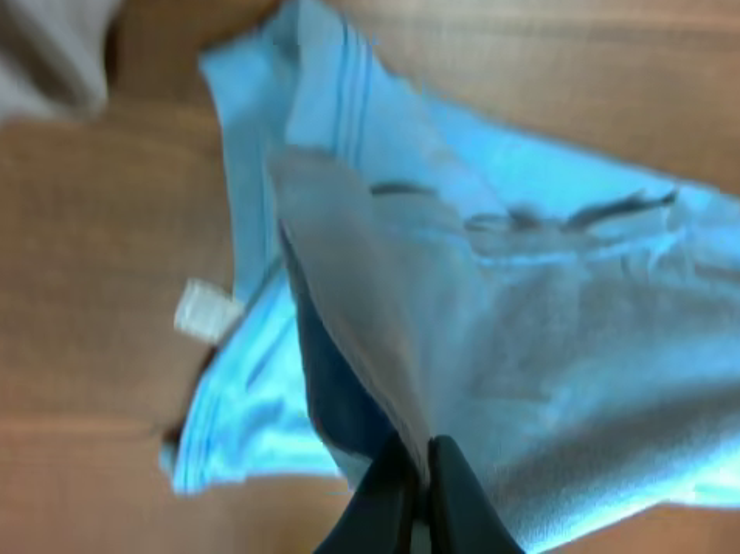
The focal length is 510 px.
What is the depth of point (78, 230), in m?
0.205
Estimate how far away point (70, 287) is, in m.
0.216
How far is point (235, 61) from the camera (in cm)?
18.2
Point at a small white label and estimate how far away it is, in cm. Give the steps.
Location: (210, 311)
Edges: (181, 301), (233, 324)
Apparent span = sqrt((233 - 181)^2 + (324 - 301)^2) = 57 px
Actual span: about 2.5 cm
Distance = focal length * actual span / apparent span = 510 * 2.5 / 57 = 22.4 cm
